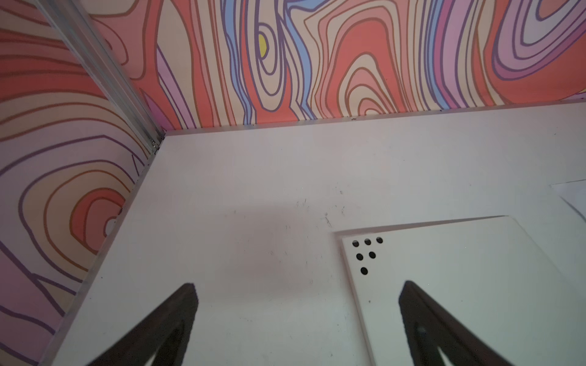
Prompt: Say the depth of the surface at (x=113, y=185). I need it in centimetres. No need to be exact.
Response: 35

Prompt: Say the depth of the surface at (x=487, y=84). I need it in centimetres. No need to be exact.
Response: 42

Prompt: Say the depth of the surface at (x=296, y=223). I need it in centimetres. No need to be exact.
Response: 29

